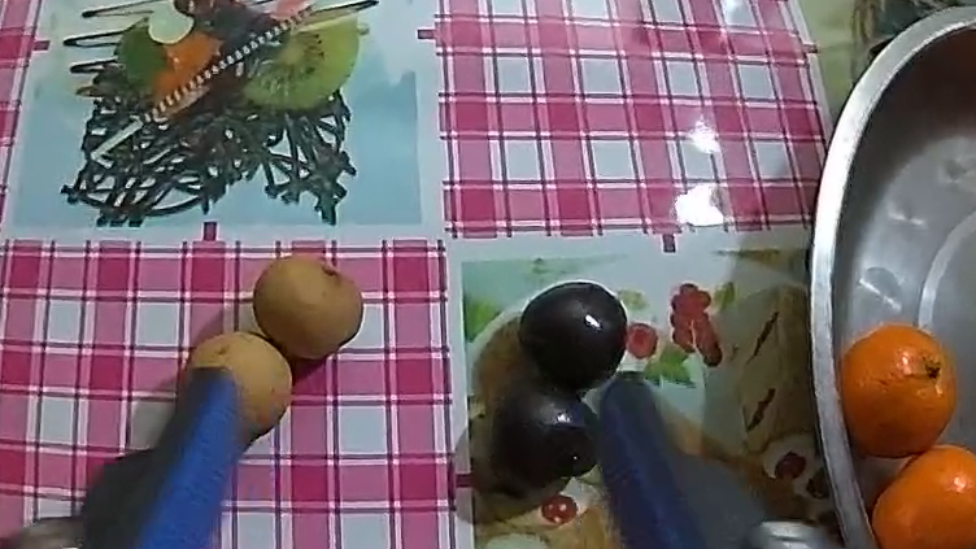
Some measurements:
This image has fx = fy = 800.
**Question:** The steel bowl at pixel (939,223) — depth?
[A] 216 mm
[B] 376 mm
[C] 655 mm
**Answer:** A

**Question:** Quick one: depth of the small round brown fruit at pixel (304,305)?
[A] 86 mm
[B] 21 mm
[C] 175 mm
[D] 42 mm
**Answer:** C

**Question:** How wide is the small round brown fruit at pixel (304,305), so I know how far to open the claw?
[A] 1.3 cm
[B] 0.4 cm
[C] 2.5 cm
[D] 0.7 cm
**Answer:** C

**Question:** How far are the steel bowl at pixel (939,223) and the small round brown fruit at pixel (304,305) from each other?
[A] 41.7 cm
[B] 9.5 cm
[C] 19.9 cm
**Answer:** C

